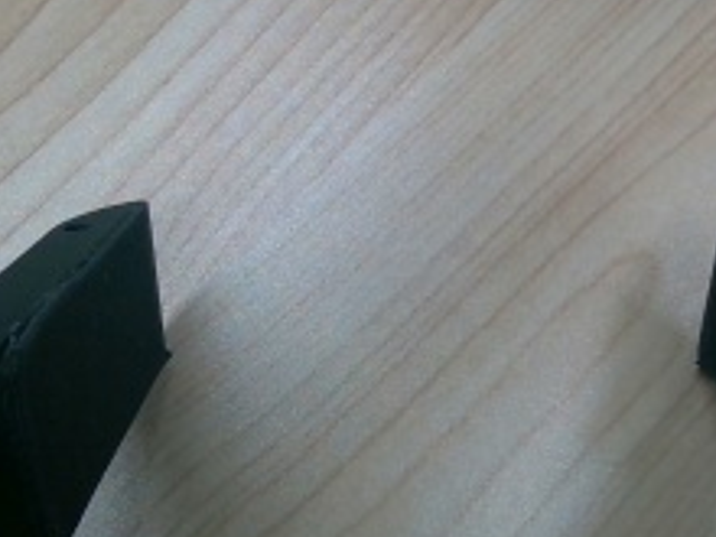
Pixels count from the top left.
(1) Depth estimate for pixel (356, 37), please. I need it in inches. Round it. Reply in plain English.
Solution: In this image, the depth of pixel (356, 37) is roughly 5in.
(2) Okay, pixel (349, 43) versus pixel (161, 502): which one's closer to the camera? Reply in plain English.
Solution: In the depth comparison of pixel (349, 43) and pixel (161, 502), the closer one is pixel (161, 502).
(3) In terms of distance to the camera, which is greater: pixel (613, 14) or pixel (200, 525)? Reply in plain English.
Solution: Between pixel (613, 14) and pixel (200, 525), the object deeper in the scene is pixel (613, 14).
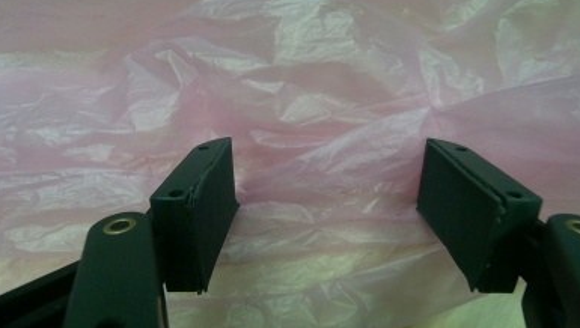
(4) Depth estimate for pixel (201, 255), please. I need it in inches. Round it. Reply in plain English.
Solution: In this image, the depth of pixel (201, 255) is roughly 3in.
(5) Okay, pixel (56, 188) versus pixel (234, 14): which one's closer to the camera? Reply in plain English.
Solution: In the depth comparison of pixel (56, 188) and pixel (234, 14), the closer one is pixel (56, 188).
(6) In terms of distance to the camera, which is greater: pixel (38, 63) or pixel (308, 217)? Reply in plain English.
Solution: Between pixel (38, 63) and pixel (308, 217), the object deeper in the scene is pixel (38, 63).
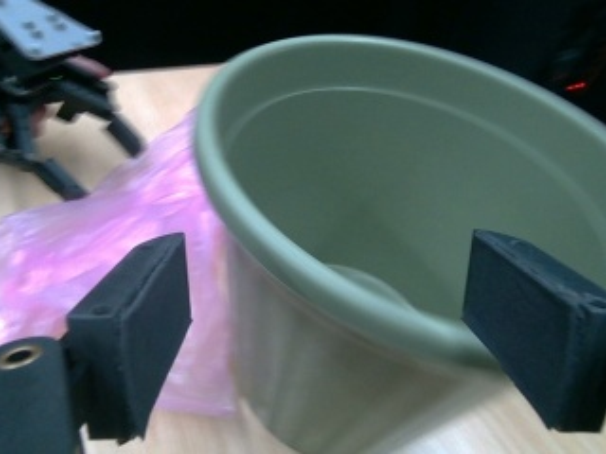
(7) Depth estimate for pixel (36, 269), please. I need it in inches. Round it. Reply in plain English.
Solution: In this image, the depth of pixel (36, 269) is roughly 12in.
(8) Okay, pixel (16, 182) versus pixel (182, 139): which one's closer to the camera? Reply in plain English.
Solution: In the depth comparison of pixel (16, 182) and pixel (182, 139), the closer one is pixel (16, 182).
(9) In terms of distance to the camera, which is greater: pixel (517, 27) or pixel (10, 50)? Reply in plain English.
Solution: Between pixel (517, 27) and pixel (10, 50), the object deeper in the scene is pixel (517, 27).
